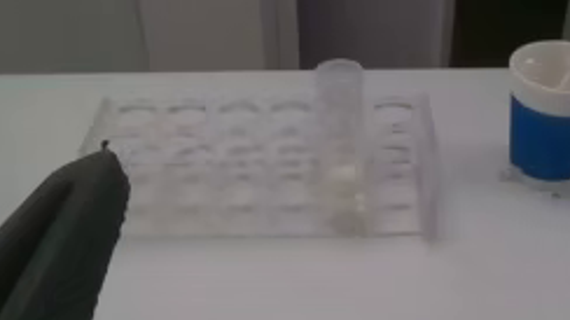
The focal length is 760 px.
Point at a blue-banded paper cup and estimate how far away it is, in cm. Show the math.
Location: (566, 73)
Endpoints: (564, 43), (564, 178)
Size in pixels = 178 - 43 = 135 px
True size ≈ 10.1 cm
Depth = focal length * true size / size in pixels = 760 * 10.1 / 135 = 56.9 cm
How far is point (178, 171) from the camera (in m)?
0.560
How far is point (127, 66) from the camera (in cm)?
149.1
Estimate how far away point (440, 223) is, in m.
0.546
